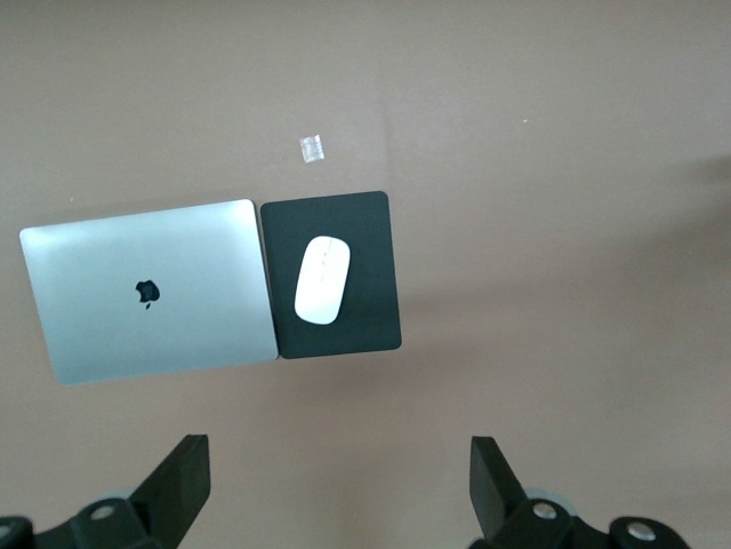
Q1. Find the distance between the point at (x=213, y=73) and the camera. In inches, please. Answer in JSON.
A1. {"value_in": 21.0}

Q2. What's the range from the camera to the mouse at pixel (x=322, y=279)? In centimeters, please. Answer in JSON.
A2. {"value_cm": 55.4}

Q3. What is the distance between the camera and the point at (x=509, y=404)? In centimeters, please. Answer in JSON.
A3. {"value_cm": 60.2}

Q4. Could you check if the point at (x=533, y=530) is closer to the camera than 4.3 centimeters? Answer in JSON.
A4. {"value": false}

